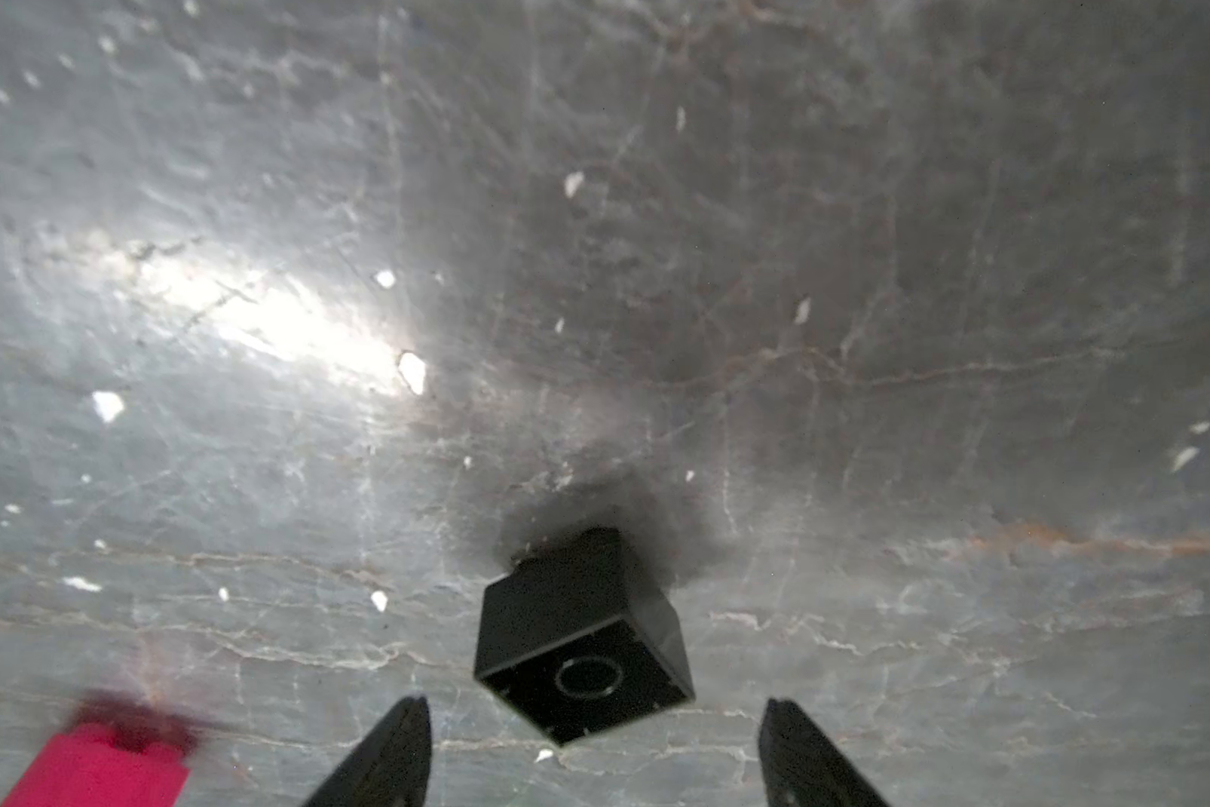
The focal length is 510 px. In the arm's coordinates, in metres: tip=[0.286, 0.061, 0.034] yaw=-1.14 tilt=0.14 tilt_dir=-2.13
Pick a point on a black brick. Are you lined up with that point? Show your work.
Black brick: pixel (585, 636)
Going straight down, the gripper lands at: (604, 687)
Error right in the picture ≈ -0.004 m
Error up in the picture ≈ 0.011 m
Picture right, in the arm's axes = (cos(yaw), sin(yaw)) = (cos(-1.14), sin(-1.14)) = (0.418, -0.909)
Picture up, in the arm's axes = (-sin(yaw), cos(yaw)) = (0.909, 0.418)
Move = error right · picture right + error up · picture up = -0.004 · (0.418, -0.909) + 0.011 · (0.909, 0.418) = (0.008, 0.008) m
Target = tip + move = (0.286, 0.061) + (0.008, 0.008) = (0.294, 0.069) m
Length of the move = √(0.008² + 0.008²) = 0.011 m
Lined up (within 0.02 m)? 0.011 < 0.02, so yes
